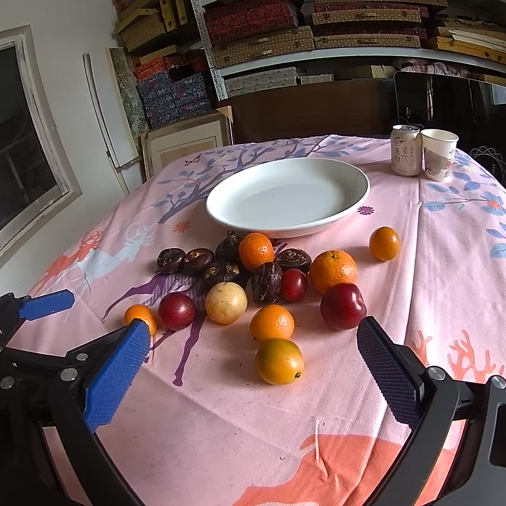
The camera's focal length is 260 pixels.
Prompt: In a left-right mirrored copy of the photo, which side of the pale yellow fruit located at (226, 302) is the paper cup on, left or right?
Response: left

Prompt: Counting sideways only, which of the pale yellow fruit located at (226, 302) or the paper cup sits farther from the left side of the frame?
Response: the paper cup

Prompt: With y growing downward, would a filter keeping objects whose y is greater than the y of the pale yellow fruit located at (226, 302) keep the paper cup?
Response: no

